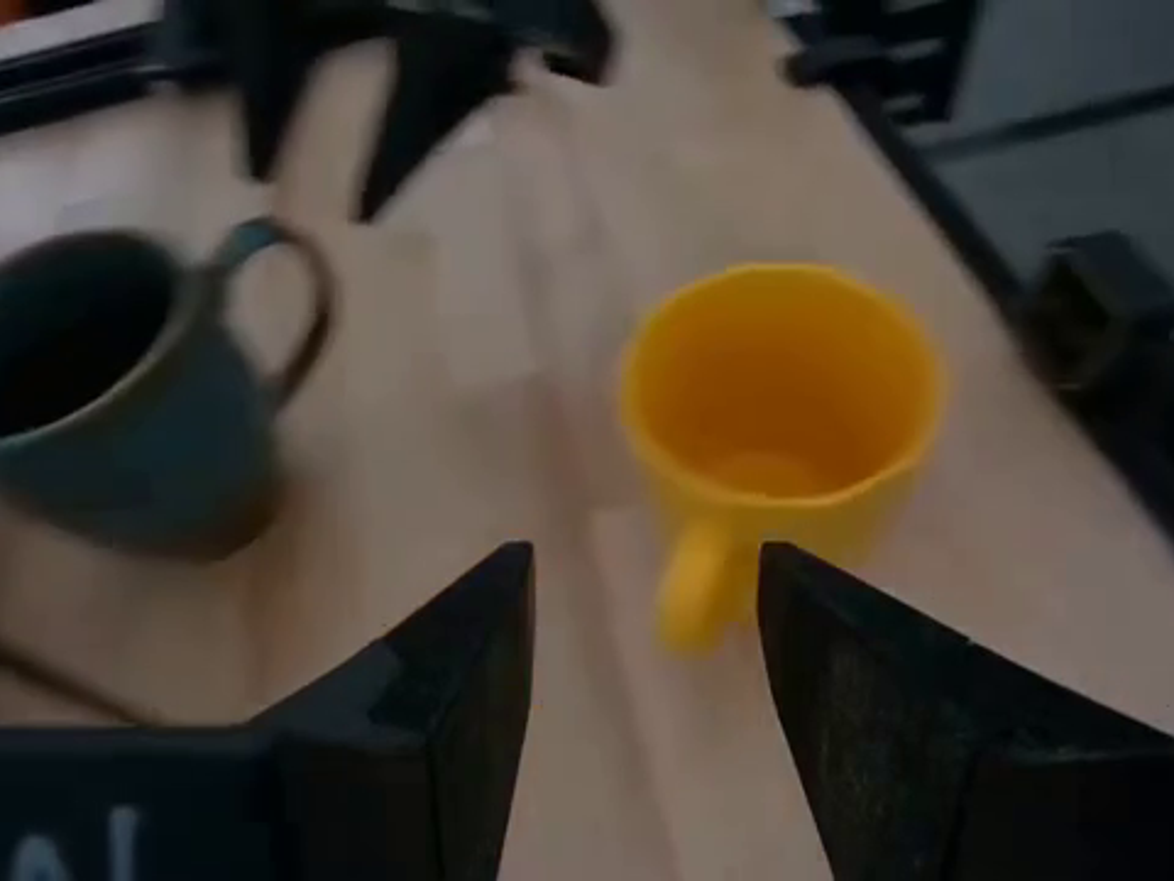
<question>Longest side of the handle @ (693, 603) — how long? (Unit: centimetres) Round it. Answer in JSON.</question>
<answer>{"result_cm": 3}</answer>
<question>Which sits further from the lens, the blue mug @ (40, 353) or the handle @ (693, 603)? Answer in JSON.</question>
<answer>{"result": "blue mug"}</answer>
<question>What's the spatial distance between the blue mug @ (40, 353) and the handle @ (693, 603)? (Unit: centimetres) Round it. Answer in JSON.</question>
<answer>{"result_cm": 26}</answer>
